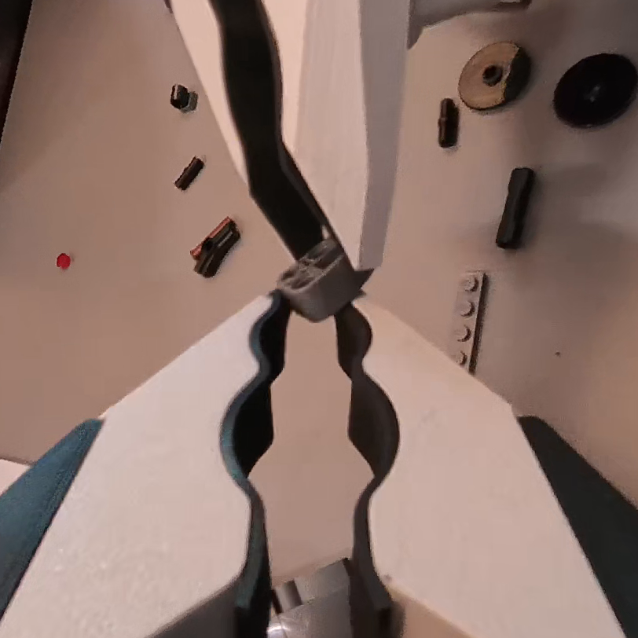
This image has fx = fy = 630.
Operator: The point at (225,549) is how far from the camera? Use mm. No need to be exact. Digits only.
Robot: 73
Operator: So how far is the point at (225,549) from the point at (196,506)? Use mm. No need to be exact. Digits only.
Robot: 8
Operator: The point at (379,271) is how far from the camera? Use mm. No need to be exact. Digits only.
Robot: 227
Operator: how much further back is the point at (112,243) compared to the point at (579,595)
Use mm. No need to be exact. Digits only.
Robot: 252
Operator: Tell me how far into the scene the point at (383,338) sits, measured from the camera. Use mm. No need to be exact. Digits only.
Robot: 113
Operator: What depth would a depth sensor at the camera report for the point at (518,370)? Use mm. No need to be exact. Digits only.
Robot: 190
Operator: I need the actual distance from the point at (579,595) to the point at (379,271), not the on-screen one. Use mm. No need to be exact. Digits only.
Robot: 167
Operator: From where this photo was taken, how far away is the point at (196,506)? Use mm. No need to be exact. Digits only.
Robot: 78
